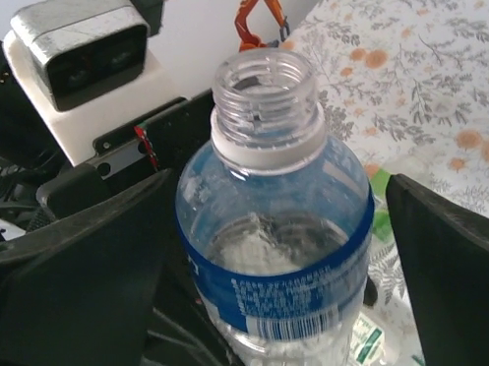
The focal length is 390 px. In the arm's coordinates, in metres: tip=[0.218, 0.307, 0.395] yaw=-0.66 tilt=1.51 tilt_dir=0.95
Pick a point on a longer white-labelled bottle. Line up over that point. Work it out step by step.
Longer white-labelled bottle: pixel (275, 198)
Going straight down, the gripper lands at: (465, 329)
Gap right in the picture ≈ 0.004 m
Gap up in the picture ≈ -0.011 m, ignoring height (the point only appears above the landing spot because of the viewpoint)
Picture right, in the arm's axes = (cos(yaw), sin(yaw)) = (cos(-0.66), sin(-0.66)) = (0.790, -0.613)
Picture up, in the arm's axes = (-sin(yaw), cos(yaw)) = (0.613, 0.790)
Move = gap right × picture right + gap up × picture up = 0.004 × (0.790, -0.613) + (-0.011) × (0.613, 0.790) = (-0.004, -0.011) m
New position = tip + move = (0.218, 0.307) + (-0.004, -0.011) = (0.214, 0.296) m
Length of the move = √((-0.004)² + (-0.011)²) = 0.012 m
Already lined up (within 0.02 m)? 0.012 < 0.02, so yes
